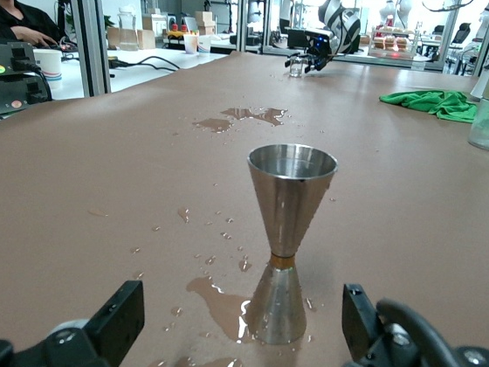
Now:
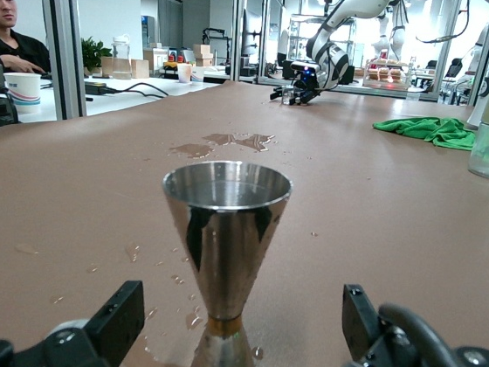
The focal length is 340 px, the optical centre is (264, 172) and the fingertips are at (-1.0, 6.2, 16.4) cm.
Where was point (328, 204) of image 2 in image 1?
[342, 173]
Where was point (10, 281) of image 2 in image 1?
[94, 237]
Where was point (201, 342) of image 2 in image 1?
[264, 274]
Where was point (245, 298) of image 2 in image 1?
[299, 242]
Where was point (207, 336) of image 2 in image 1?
[270, 270]
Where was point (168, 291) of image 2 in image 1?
[220, 244]
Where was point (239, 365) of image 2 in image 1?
[292, 290]
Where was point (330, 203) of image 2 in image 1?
[343, 173]
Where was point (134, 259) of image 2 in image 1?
[187, 220]
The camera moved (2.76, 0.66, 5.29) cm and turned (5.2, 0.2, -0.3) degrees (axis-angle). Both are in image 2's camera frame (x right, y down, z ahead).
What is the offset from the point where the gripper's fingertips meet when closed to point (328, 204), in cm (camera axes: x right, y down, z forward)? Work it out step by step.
Match in image 1: (342, 173)
Lens distortion: small
With the camera's turn undone = (342, 173) rotated by (-5.2, -0.2, 0.3) degrees = (341, 204)
Shift in x = 341 - 328 = 13 px
Pixels from centre = 341 - 264 = 77 px
Depth = (focal length * move right - pixels from centre * move ahead) / shift = (340 * 2.76 - 77 * 5.29) / 13 = (938.4 - 407.33) / 13 = 531.07 / 13 = 40.9 cm
Right of the camera = (x - centre x) * depth / focal length = (328 - 264) * 40.9 / 340 = 7.7 cm
Down from the camera = (y - centre y) * depth / focal length = (204 - 172) * 40.9 / 340 = 3.8 cm
Offset = (right, down, depth) - fingertips = (7.7, 3.8, 40.9) - (-1.0, 6.2, 16.4) = (8.7, -2.4, 24.5) cm
Between the fingers? no
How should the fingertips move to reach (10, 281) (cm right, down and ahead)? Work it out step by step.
Match in image 1: (94, 237)
Lens distortion: small
With the camera's turn undone = (94, 237) rotated by (-5.2, -0.2, 0.3) degrees = (88, 269)
Shift in x = 88 - 10 = 78 px
Pixels from centre = 88 - 264 = -176 px
Depth = (focal length * move right - pixels from centre * move ahead) / shift = (340 * 2.76 - (-176) * 5.29) / 78 = (938.4 - (-931.04)) / 78 = 1869.44 / 78 = 24.0 cm
Right of the camera ≈ -18.2 cm
Down from the camera ≈ 7.8 cm
Offset = (right, down, depth) - fingertips = (-18.2, 7.8, 24.0) - (-1.0, 6.2, 16.4) = (-17.2, 1.6, 7.6) cm
Between the fingers? no
